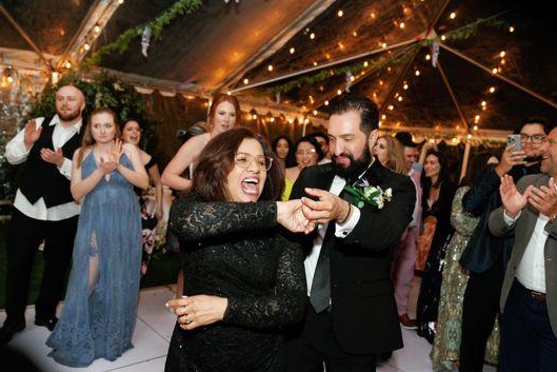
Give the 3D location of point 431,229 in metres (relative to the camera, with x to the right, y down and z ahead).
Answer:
(2.36, 0.67, 6.30)

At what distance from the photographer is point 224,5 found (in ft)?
19.9

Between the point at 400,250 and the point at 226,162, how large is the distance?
139 inches

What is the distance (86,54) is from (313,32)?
395 centimetres

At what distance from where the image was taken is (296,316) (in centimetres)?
161

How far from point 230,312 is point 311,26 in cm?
665

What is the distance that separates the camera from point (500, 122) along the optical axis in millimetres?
9948

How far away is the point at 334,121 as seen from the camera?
201 cm

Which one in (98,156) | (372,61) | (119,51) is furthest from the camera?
(372,61)

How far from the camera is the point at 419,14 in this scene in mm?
7519

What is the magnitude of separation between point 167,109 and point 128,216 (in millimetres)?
5614

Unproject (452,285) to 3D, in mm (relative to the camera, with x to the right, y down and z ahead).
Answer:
(1562, 890, 3677)

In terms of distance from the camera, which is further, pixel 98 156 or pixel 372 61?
pixel 372 61

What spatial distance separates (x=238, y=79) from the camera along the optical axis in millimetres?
8483

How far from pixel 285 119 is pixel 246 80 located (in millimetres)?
2608

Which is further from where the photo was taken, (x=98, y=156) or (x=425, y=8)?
(x=425, y=8)

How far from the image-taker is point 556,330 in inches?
92.4

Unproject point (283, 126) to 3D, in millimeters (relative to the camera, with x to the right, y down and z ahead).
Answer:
(140, -1629, 11056)

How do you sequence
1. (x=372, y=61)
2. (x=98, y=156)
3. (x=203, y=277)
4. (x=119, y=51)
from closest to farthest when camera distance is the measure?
(x=203, y=277), (x=98, y=156), (x=119, y=51), (x=372, y=61)

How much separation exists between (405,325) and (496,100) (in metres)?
6.73

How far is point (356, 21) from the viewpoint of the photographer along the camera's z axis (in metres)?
7.28

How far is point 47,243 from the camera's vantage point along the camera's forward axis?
347 cm
